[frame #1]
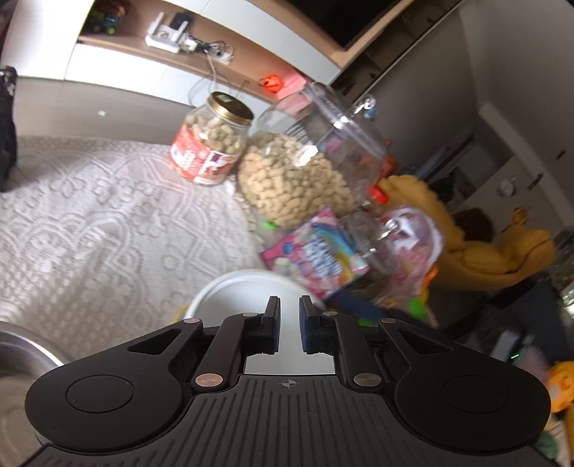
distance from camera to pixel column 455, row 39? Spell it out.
One hundred ninety-five centimetres
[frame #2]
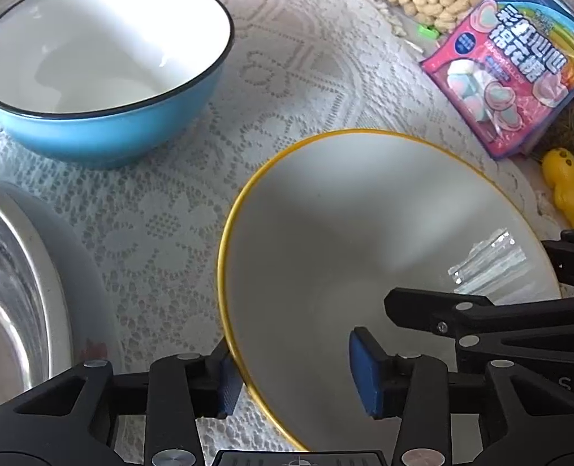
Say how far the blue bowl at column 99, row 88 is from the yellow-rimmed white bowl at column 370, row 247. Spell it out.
Twenty-one centimetres
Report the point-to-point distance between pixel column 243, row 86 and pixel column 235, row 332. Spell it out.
Twenty-one centimetres
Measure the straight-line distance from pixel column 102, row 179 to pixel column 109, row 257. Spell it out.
Five centimetres
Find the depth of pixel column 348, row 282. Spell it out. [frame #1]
Thirty-nine centimetres
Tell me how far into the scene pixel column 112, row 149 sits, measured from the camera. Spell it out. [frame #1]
Thirty-six centimetres
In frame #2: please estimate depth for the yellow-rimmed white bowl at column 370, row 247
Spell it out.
Twenty centimetres
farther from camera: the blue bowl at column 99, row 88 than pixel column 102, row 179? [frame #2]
Yes
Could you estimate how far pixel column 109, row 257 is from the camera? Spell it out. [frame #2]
Twenty centimetres
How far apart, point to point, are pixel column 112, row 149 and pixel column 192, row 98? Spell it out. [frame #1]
One hundred thirty-five centimetres
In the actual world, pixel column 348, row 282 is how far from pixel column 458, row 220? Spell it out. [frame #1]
Two hundred sixty-five centimetres
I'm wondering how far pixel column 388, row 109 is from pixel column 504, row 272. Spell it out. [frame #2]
Eighteen centimetres
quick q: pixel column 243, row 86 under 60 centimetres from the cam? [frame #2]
Yes
